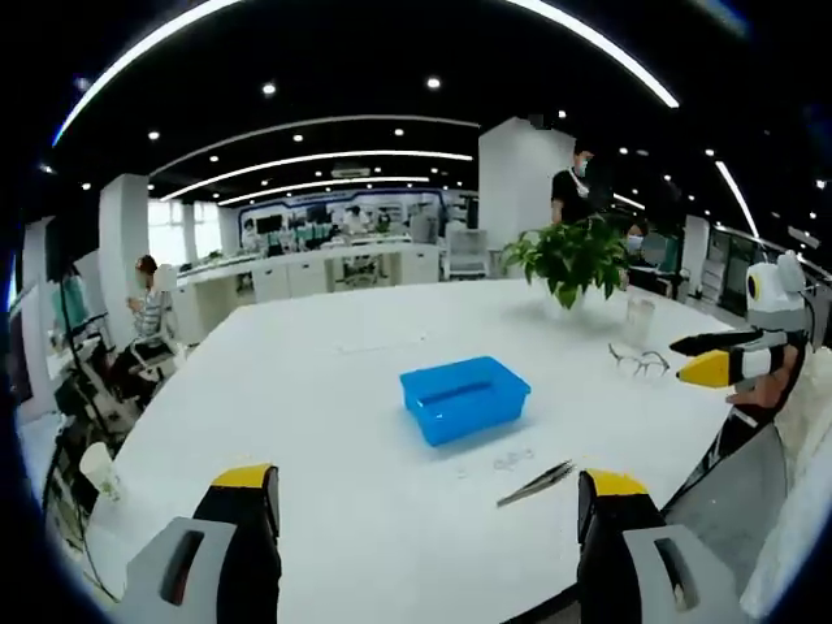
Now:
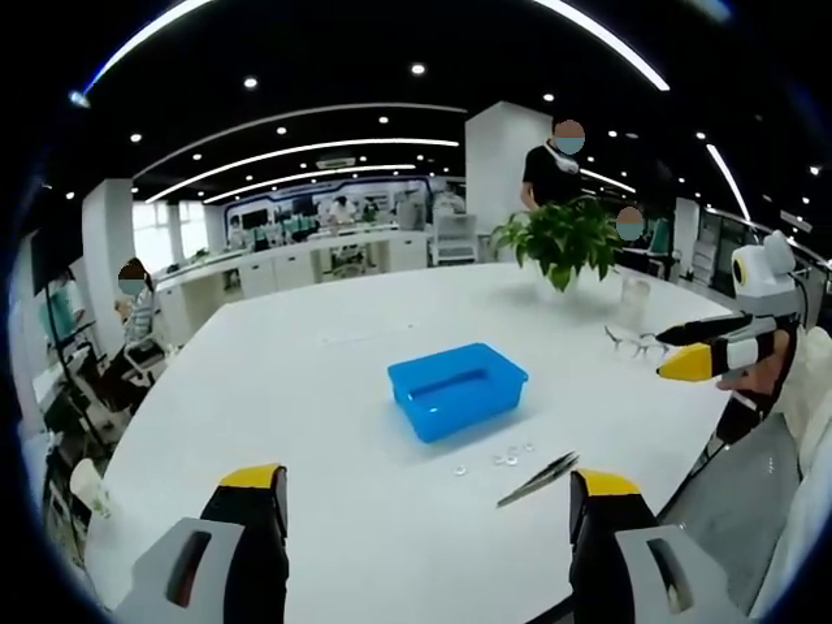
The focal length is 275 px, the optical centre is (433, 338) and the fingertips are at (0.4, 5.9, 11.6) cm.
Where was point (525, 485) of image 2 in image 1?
[524, 488]
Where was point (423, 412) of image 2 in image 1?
[431, 418]
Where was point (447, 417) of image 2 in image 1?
[453, 424]
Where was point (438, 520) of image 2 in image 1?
[440, 516]
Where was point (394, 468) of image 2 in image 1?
[399, 470]
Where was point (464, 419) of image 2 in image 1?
[469, 426]
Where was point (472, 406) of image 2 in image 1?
[477, 414]
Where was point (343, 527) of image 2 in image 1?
[347, 520]
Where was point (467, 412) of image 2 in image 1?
[472, 420]
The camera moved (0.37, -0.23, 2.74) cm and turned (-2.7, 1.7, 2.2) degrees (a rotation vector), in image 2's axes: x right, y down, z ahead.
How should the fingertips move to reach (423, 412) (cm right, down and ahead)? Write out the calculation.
Same point in image 1: (431, 418)
Lens distortion: small
Without the rotation = (431, 418) rotated by (2.7, -1.7, -2.2) degrees = (426, 404)
Parallax in y = 404 - 412 = -8 px, too small to triangulate
Depth ≈ 30.6 cm
Right of the camera ≈ -1.1 cm
Down from the camera ≈ 8.5 cm
Offset = (right, down, depth) - fingertips = (-1.1, 8.5, 30.6) - (0.4, 5.9, 11.6) = (-1.5, 2.6, 19.0) cm
Between the fingers? no
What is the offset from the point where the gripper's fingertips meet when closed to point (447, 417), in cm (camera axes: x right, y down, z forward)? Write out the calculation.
Same point in image 1: (453, 424)
Lens distortion: small
Without the rotation = (453, 424) rotated by (2.7, -1.7, -2.2) degrees = (448, 409)
Parallax in y = 409 - 417 = -8 px, too small to triangulate
Depth ≈ 32.2 cm
Right of the camera ≈ 1.8 cm
Down from the camera ≈ 9.6 cm
Offset = (right, down, depth) - fingertips = (1.8, 9.6, 32.2) - (0.4, 5.9, 11.6) = (1.4, 3.7, 20.6) cm
Between the fingers? no
